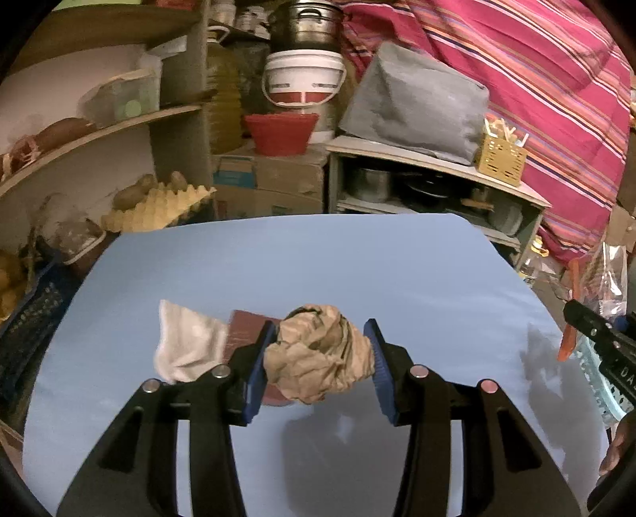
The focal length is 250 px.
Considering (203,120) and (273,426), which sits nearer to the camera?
(273,426)

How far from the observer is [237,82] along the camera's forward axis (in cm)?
67.6

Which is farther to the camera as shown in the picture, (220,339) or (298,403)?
(220,339)

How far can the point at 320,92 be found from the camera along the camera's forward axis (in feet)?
2.33

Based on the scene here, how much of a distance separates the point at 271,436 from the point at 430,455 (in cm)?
15.5

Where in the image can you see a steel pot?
[306, 24]

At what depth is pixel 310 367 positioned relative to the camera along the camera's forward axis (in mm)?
84

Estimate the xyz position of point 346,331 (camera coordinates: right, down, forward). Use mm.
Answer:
(11, 29, 97)

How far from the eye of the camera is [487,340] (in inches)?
8.55

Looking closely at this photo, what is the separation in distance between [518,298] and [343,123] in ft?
2.65

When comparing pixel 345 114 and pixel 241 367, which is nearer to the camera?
pixel 241 367

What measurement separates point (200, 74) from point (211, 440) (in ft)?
2.48

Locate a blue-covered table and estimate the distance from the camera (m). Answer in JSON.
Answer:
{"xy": [318, 271], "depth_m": 0.304}

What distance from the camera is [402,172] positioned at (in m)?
0.78

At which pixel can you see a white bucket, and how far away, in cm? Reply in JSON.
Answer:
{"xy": [303, 80], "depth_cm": 67.5}

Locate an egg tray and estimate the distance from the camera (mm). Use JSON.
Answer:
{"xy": [158, 207], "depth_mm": 565}

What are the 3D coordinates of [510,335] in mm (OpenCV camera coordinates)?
(232, 89, 218)

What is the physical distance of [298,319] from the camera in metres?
0.10

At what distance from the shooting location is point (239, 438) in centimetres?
14.5

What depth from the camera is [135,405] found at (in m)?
0.05

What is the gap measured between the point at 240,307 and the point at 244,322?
0.150 feet

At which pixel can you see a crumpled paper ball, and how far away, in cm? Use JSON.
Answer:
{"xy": [320, 353], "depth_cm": 8.8}
